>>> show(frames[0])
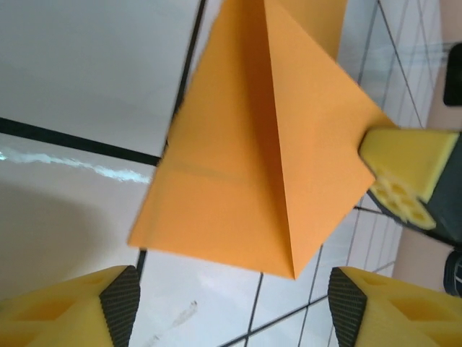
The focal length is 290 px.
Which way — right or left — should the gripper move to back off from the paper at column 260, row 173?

Left.

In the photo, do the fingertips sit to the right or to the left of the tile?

Right.

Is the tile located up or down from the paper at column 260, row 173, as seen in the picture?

Down.

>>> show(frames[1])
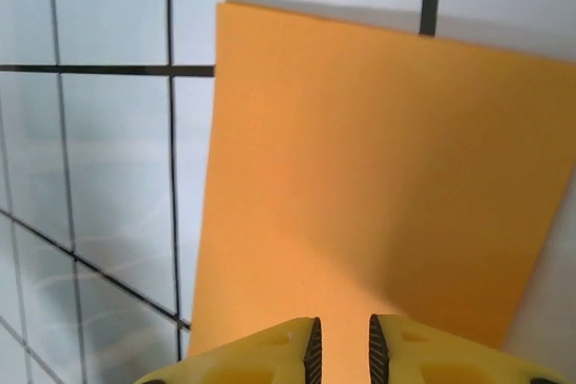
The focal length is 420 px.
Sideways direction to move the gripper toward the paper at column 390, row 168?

Right.

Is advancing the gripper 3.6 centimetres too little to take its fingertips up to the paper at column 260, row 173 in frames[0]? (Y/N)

Y.

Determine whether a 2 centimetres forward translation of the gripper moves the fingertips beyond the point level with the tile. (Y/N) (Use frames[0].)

N.

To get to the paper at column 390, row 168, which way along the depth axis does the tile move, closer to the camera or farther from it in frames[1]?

Closer.

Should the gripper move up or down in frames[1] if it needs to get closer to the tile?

Up.

